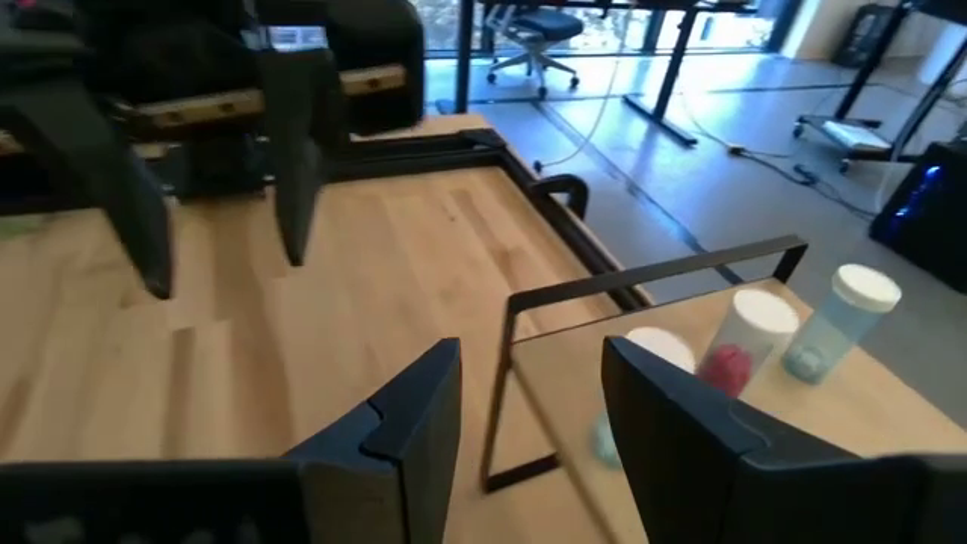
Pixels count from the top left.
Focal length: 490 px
<question>how much do we shift the wrist sideways to center the fingers on the white-capped blue bottle at (861, 301)
(Unit: centimeters)</question>
<answer>From here, 15.5cm to the right.</answer>
<question>Distance from the jaw tips to the white-capped blue bottle at (861, 301) along the approach axis, in centimeters?</question>
<answer>10.5cm ahead.</answer>
